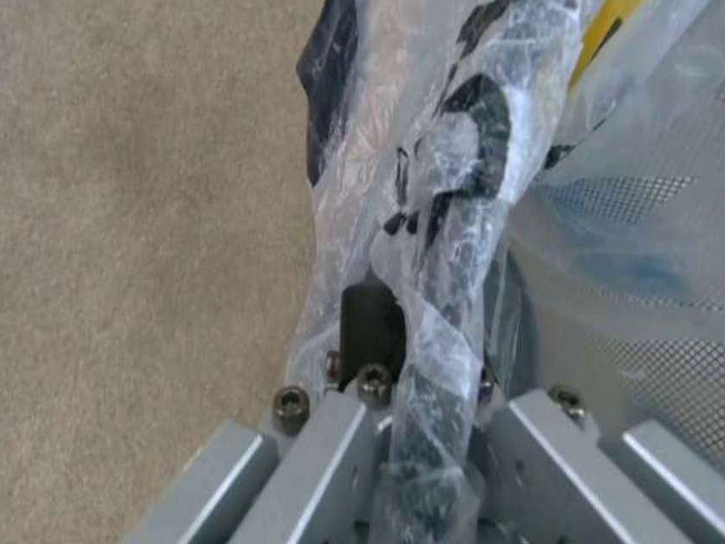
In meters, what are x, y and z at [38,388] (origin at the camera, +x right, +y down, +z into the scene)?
(-0.294, 0.079, 0.368)

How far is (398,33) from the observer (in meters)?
0.163

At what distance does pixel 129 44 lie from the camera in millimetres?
423

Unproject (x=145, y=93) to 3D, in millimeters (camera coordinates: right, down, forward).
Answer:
(-221, -136, 419)

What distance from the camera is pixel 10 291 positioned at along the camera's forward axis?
374mm

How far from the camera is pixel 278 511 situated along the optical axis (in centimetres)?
7.1

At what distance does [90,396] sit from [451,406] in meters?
0.395

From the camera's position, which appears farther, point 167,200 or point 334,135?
point 167,200

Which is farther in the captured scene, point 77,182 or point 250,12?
point 250,12

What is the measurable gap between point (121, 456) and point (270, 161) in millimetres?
255

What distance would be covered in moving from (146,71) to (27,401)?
0.858ft

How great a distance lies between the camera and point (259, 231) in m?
0.425

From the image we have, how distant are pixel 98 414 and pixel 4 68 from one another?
0.885ft

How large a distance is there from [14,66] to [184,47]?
0.525 ft

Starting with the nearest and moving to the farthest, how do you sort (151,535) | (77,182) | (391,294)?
(151,535)
(391,294)
(77,182)

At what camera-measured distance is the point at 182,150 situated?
16.51 inches

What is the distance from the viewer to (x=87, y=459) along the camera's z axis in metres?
0.368

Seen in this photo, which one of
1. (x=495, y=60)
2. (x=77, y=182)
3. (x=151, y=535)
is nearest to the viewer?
(x=151, y=535)

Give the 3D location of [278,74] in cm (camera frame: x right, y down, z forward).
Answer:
(-9.2, -16.1, 45.0)

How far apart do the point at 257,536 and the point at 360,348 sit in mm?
61

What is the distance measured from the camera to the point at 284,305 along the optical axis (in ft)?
1.382

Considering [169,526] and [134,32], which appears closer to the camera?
[169,526]

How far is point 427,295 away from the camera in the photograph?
102 millimetres
